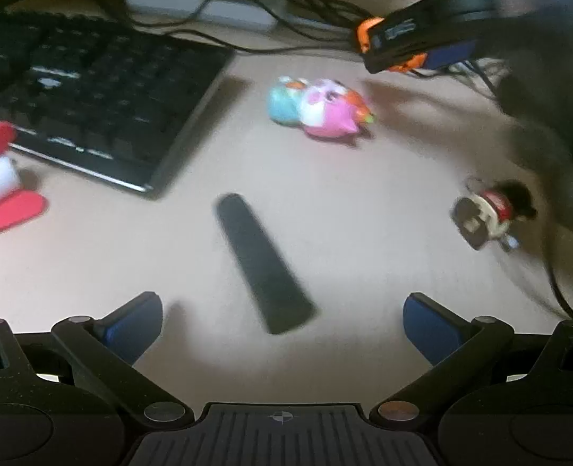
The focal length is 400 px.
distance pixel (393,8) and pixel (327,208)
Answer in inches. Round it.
13 inches

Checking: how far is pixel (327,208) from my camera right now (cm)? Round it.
23 centimeters

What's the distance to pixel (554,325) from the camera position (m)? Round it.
0.19 meters

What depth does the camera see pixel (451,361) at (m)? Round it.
0.08 meters

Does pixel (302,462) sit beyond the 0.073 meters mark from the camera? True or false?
False

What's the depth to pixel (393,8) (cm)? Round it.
40 centimeters

